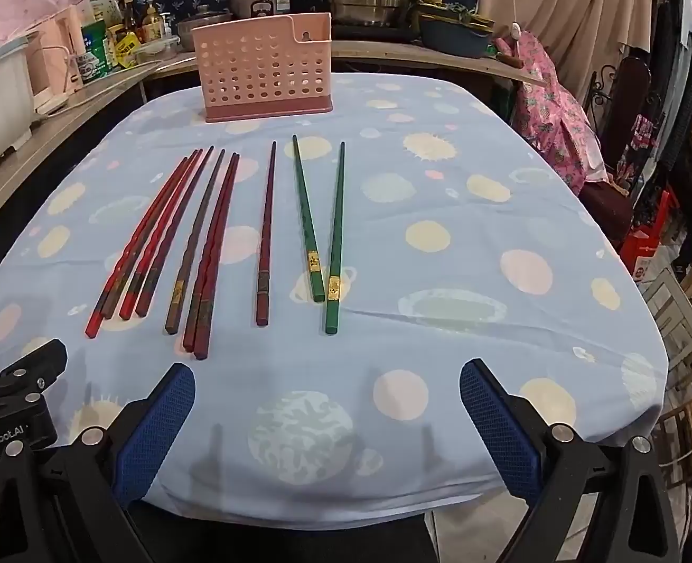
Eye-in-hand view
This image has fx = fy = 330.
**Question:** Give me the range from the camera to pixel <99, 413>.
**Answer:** 144 mm.

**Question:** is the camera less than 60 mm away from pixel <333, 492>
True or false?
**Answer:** False.

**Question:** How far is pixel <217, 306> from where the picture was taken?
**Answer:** 201 mm.

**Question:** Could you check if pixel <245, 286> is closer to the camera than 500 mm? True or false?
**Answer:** True.

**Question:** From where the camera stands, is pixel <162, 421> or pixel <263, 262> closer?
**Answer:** Pixel <162, 421>.

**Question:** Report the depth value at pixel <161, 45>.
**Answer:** 641 mm.

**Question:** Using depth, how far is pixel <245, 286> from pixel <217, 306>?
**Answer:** 24 mm.

